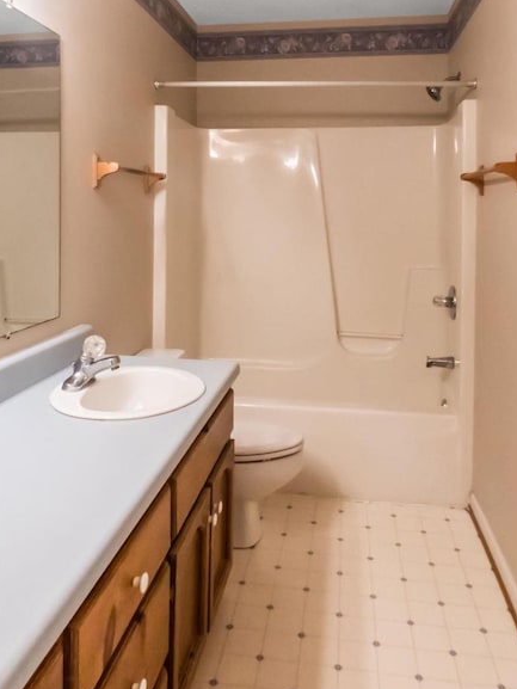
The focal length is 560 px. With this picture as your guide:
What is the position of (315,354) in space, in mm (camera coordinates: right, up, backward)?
(294, -43, -2871)

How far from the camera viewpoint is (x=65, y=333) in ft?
5.56

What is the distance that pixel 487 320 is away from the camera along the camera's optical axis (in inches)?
82.9

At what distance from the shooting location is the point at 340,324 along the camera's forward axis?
298 cm

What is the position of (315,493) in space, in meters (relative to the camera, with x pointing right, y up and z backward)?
(0.26, -0.66, -2.54)

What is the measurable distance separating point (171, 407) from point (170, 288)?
131 centimetres

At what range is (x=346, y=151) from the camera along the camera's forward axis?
110 inches

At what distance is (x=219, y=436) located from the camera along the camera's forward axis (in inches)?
60.8

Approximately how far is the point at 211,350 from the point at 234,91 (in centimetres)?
143

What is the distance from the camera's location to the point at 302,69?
2850 mm

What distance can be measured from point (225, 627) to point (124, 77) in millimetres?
1915

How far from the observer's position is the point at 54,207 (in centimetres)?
159

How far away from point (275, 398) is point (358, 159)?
1292 millimetres

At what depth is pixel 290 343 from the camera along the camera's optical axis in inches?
114

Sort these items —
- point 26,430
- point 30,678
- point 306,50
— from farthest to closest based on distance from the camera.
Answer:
point 306,50 → point 26,430 → point 30,678

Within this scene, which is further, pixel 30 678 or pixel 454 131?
pixel 454 131

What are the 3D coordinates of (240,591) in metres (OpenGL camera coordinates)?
(-0.06, -0.82, -1.94)

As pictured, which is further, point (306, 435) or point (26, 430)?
point (306, 435)

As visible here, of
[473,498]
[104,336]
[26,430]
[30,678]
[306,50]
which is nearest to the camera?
[30,678]

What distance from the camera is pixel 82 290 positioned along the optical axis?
182 cm

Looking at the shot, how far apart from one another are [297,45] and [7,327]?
2226 mm

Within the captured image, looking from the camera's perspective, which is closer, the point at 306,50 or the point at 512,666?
the point at 512,666

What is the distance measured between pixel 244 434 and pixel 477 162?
4.73ft
